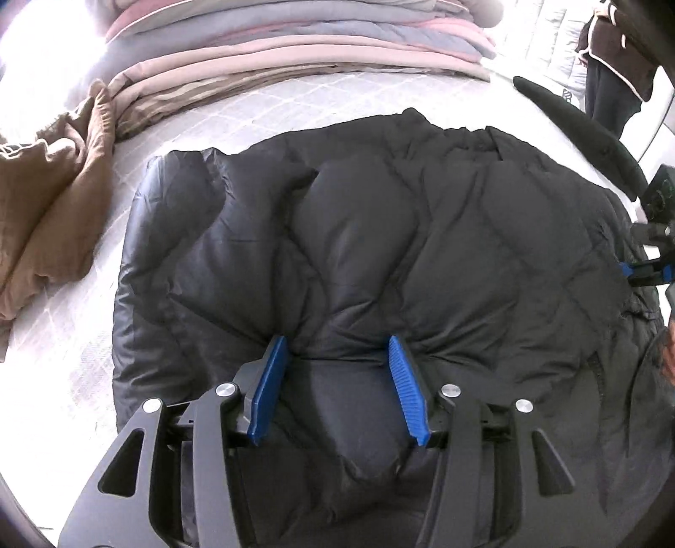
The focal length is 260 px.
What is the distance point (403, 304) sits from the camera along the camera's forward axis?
127 millimetres

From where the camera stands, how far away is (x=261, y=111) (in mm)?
284

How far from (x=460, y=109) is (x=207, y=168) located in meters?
0.41

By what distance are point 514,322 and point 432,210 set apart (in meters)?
0.08

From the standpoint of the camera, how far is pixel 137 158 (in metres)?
0.24

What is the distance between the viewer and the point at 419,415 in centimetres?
6.9

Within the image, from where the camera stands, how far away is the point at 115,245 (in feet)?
0.55

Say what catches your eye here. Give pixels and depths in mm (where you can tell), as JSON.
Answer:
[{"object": "brown garment", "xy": [47, 202]}, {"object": "black strip", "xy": [582, 127]}, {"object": "white quilted bed", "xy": [262, 110], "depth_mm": 286}, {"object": "black quilted puffer jacket", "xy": [380, 253], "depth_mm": 128}]

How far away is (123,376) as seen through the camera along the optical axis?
0.280ft

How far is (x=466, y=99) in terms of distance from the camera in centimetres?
36.3

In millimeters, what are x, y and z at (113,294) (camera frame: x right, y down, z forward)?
(-165, 12, 141)

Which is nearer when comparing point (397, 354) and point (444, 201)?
point (397, 354)

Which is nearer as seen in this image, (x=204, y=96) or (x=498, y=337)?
(x=498, y=337)

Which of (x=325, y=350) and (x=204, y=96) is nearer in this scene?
(x=325, y=350)

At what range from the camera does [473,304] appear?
123 mm

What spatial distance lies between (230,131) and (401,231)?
0.837ft

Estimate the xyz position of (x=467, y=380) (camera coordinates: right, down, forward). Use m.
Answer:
(0.065, 0.050, 0.110)

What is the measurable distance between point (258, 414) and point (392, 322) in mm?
78
